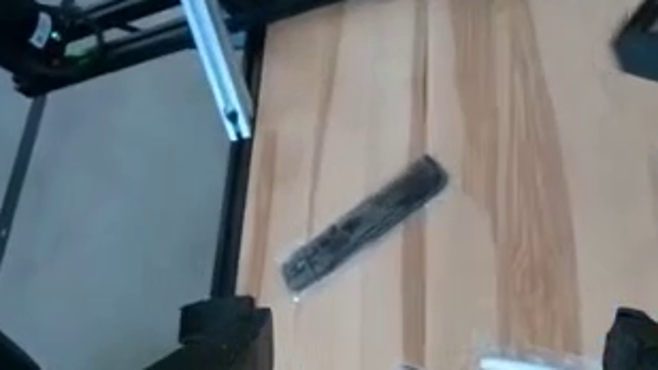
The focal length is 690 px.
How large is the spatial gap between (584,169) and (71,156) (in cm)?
187.4

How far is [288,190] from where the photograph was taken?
19.61 inches

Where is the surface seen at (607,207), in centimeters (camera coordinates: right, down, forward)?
(15.7, 1.3, 37.8)

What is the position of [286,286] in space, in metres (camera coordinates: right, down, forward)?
(-0.028, 0.068, 0.463)

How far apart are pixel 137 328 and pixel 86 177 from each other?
21.29 inches

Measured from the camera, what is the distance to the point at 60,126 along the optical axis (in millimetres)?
2128

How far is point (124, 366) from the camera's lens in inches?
62.85

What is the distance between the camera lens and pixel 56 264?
6.124 ft

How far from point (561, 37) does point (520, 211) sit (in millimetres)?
122

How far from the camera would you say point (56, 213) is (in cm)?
196.0

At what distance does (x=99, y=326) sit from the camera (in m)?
1.694

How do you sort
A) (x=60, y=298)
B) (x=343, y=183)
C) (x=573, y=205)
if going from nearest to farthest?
(x=573, y=205) < (x=343, y=183) < (x=60, y=298)

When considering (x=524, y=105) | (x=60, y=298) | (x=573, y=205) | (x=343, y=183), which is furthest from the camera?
(x=60, y=298)

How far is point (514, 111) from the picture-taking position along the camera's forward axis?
17.08 inches

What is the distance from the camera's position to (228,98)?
539 millimetres

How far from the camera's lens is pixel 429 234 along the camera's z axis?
0.426 metres

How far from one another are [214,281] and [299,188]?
0.090 meters

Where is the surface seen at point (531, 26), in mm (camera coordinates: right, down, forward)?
(135, -105, 455)

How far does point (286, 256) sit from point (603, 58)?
0.242 meters

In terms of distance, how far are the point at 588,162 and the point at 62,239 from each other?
5.718 ft

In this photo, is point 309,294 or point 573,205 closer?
point 573,205

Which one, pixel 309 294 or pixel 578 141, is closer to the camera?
pixel 578 141

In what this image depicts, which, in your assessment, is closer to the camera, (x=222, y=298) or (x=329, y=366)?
(x=329, y=366)
